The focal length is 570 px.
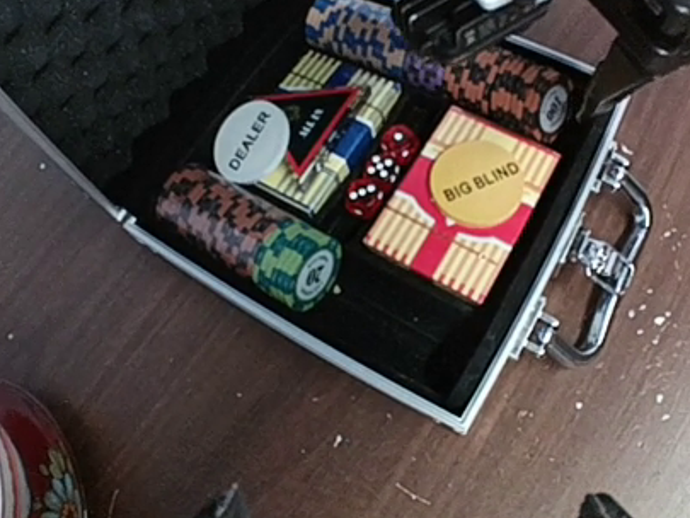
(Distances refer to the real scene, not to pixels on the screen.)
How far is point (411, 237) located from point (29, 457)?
0.24 m

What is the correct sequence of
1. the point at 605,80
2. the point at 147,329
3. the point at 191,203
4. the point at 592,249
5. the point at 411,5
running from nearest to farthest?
the point at 411,5, the point at 605,80, the point at 592,249, the point at 191,203, the point at 147,329

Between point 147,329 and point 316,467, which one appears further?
point 147,329

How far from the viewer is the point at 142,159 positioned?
29.7 cm

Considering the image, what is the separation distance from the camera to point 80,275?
0.33 m

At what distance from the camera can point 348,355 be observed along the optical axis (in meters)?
0.26

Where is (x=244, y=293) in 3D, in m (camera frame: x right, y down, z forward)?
(-0.050, 0.017, 0.281)

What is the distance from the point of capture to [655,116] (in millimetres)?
302

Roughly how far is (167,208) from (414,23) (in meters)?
0.17

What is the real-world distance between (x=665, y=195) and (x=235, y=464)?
0.27m

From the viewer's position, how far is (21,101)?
20.4cm

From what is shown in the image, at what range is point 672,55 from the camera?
0.607 ft

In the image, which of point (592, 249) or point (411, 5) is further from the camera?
point (592, 249)

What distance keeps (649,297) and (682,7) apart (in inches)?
6.06

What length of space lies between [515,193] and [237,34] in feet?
0.61

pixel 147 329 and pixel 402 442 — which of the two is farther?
pixel 147 329

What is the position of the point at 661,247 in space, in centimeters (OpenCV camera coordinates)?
(16.8, -0.5, 27.3)

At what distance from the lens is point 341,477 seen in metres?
0.26

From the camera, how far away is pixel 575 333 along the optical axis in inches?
10.45

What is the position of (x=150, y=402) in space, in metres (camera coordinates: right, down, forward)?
(-0.105, 0.078, 0.293)

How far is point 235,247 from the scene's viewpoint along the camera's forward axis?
27.0 centimetres

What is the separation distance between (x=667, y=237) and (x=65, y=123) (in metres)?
0.31

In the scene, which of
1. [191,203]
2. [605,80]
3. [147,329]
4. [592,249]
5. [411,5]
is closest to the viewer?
[411,5]
